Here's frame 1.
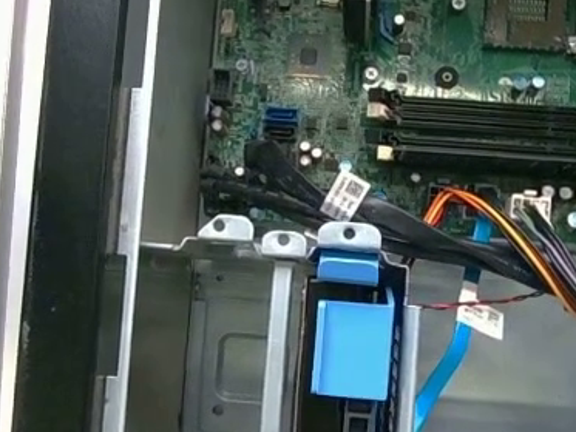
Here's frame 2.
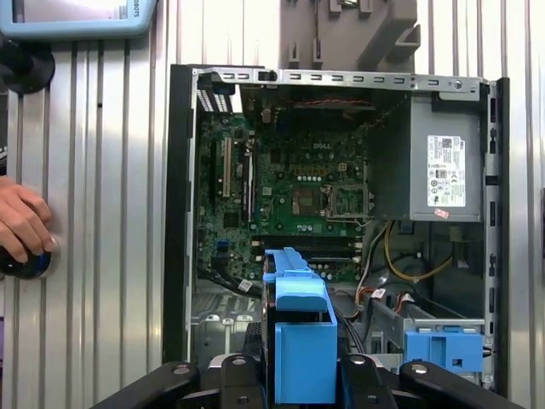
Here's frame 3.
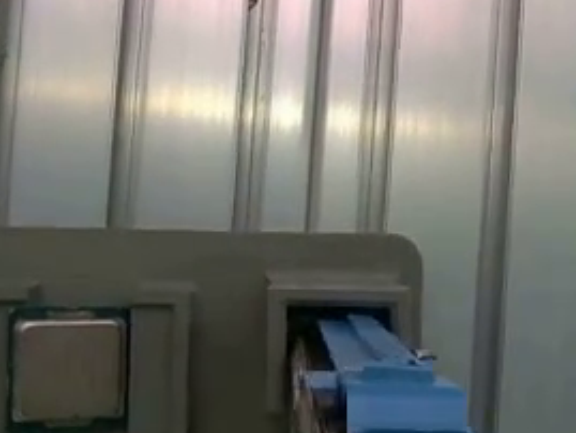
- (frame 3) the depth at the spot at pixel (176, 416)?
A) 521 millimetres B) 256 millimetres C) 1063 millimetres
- B) 256 millimetres
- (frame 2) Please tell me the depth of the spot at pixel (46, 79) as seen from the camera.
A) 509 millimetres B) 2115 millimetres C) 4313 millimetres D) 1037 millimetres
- A) 509 millimetres
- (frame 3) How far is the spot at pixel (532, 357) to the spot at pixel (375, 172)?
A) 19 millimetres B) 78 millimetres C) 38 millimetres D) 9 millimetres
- B) 78 millimetres
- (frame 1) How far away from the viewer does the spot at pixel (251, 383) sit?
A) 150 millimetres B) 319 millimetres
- B) 319 millimetres
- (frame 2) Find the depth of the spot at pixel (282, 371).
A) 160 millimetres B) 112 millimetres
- B) 112 millimetres
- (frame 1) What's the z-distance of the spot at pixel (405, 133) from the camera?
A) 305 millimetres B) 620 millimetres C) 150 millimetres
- A) 305 millimetres
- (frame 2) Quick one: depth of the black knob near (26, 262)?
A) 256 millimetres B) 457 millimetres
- B) 457 millimetres
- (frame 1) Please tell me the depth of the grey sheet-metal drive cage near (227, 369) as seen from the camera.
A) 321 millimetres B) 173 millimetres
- A) 321 millimetres
